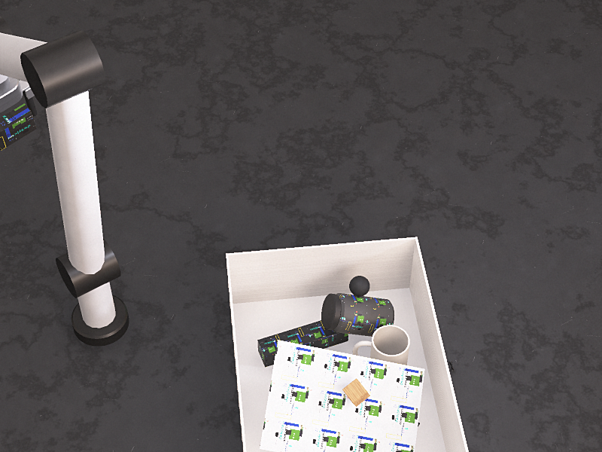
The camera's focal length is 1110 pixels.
**Question:** Depth estimate for the ball @ (x=359, y=285), please. A rough figure will do. Answer in a sentence.
**Answer:** From the lens, the ball @ (x=359, y=285) is about 7 ft away.

**Question:** Depth estimate for the cube @ (x=356, y=392), please. A rough figure will do. Answer in a sentence.
**Answer:** From the lens, the cube @ (x=356, y=392) is about 7 ft away.

**Question:** Depth estimate for the point at (x=57, y=299), please. A rough figure will do. Answer in a sentence.
**Answer:** From the lens, the point at (x=57, y=299) is about 8 ft away.

**Question:** Depth estimate for the point at (x=439, y=413), please. A rough figure will do. Answer in a sentence.
**Answer:** From the lens, the point at (x=439, y=413) is about 7 ft away.

**Question:** Depth estimate for the jar @ (x=356, y=314), please. A rough figure will do. Answer in a sentence.
**Answer:** From the lens, the jar @ (x=356, y=314) is about 7 ft away.

**Question:** Depth estimate for the point at (x=344, y=97), please. A rough figure will do. Answer in a sentence.
**Answer:** From the lens, the point at (x=344, y=97) is about 9 ft away.

**Question:** Please tell me the depth of the point at (x=409, y=435) as seen from the camera. A rough figure will do. Answer in a sentence.
**Answer:** The point at (x=409, y=435) has a depth from the camera of 7 ft.

**Question:** Is the point at (x=369, y=184) nearer to the point the photo was taken from than the point at (x=415, y=450)? (yes/no)
**Answer:** no

